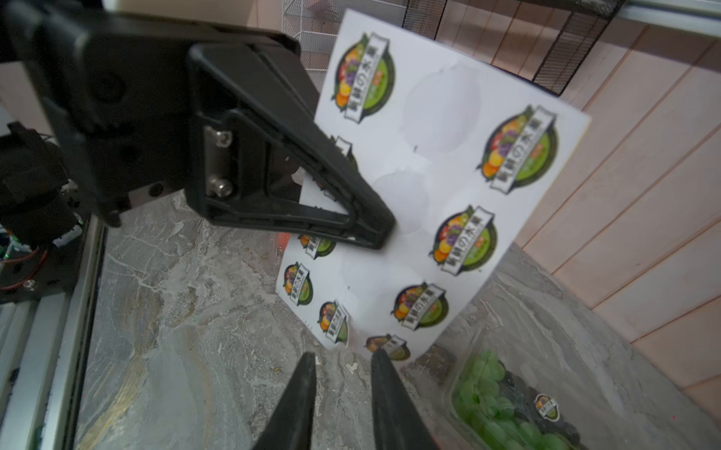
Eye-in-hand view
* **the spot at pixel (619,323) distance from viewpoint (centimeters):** 43.3
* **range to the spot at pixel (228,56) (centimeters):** 8.0
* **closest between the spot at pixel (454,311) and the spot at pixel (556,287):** spot at pixel (454,311)
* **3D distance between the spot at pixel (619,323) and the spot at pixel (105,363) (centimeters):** 75.0
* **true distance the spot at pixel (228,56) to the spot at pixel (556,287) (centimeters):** 60.2
